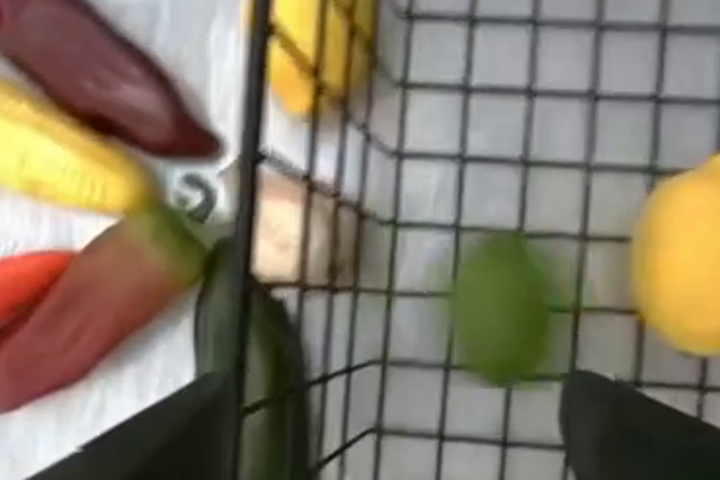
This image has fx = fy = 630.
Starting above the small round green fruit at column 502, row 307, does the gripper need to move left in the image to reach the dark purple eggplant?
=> yes
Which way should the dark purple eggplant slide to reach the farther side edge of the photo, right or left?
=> right
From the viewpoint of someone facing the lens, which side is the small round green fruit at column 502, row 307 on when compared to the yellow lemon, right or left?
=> right
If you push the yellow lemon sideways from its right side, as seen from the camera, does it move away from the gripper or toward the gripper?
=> toward the gripper
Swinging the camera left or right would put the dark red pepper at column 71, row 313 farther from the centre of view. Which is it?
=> right
